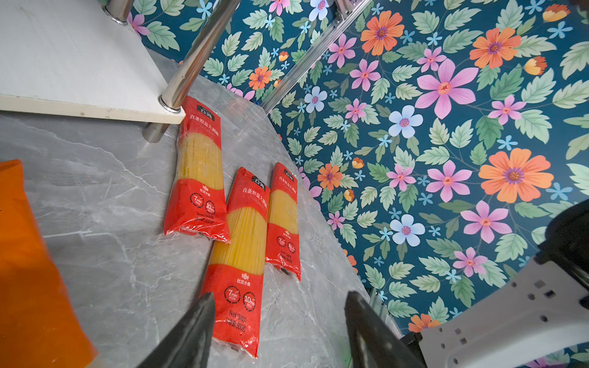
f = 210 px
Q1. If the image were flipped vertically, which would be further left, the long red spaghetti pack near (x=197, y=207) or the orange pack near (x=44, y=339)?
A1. the orange pack

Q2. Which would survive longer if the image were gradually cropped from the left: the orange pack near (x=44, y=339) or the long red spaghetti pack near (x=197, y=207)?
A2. the long red spaghetti pack

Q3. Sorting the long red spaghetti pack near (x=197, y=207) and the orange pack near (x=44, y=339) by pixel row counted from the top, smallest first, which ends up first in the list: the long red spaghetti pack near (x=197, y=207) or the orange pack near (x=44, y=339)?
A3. the long red spaghetti pack

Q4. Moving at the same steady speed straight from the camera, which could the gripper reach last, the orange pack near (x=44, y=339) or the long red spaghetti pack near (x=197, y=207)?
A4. the long red spaghetti pack

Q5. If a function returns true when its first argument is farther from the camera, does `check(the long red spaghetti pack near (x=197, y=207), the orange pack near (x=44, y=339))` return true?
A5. yes

